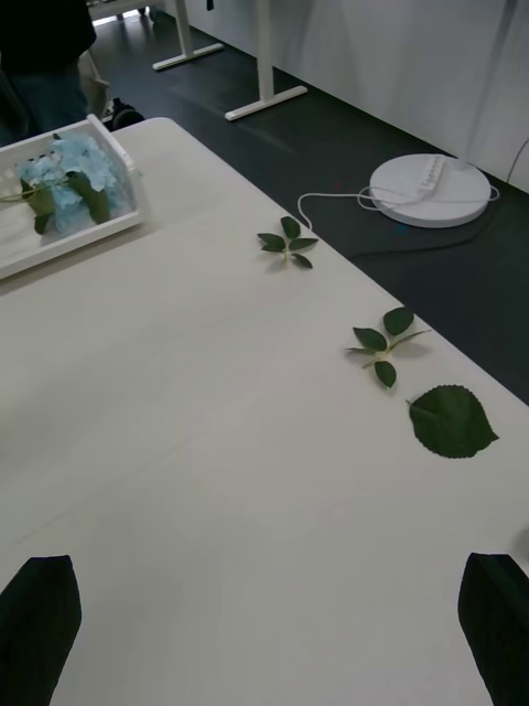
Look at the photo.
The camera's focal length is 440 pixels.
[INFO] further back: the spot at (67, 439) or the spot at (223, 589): spot at (67, 439)
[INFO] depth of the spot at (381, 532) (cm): 48
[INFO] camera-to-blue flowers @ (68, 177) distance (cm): 83
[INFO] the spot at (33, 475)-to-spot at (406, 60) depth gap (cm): 158
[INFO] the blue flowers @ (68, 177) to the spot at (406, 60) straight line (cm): 204
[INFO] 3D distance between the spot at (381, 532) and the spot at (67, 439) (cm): 41
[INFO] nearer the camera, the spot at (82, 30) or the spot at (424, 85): spot at (82, 30)
